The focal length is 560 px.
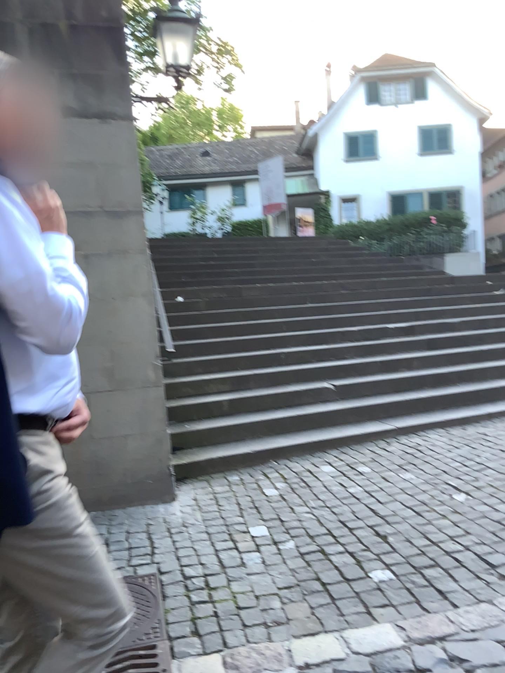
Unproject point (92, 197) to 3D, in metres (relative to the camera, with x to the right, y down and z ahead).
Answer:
(-1.01, -0.84, 3.54)

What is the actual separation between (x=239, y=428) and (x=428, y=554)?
85.0 inches

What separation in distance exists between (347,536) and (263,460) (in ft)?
4.55

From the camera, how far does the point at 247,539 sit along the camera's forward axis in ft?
9.93

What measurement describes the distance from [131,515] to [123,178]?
211cm

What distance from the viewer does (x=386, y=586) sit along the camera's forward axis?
8.22 feet

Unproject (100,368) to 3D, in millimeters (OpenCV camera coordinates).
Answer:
(-969, 249, 3574)

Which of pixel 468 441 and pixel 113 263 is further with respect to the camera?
pixel 468 441

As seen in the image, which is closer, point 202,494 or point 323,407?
point 202,494

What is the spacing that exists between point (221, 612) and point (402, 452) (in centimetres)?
231

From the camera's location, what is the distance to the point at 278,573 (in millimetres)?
2664

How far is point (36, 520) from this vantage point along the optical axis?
1143mm

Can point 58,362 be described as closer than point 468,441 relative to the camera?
Yes

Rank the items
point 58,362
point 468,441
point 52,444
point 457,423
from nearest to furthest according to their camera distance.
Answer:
point 58,362
point 52,444
point 468,441
point 457,423

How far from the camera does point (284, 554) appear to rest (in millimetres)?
2836

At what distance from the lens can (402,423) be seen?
4.80m

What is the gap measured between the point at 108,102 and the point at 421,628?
334 cm

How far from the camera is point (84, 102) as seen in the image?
3.53m

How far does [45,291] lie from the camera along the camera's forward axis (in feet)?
3.44

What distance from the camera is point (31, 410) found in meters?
1.15

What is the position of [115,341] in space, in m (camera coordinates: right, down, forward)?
(-0.87, 0.08, 3.57)

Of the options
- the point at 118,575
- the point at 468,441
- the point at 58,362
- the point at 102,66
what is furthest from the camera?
the point at 468,441

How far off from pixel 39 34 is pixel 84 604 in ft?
11.4
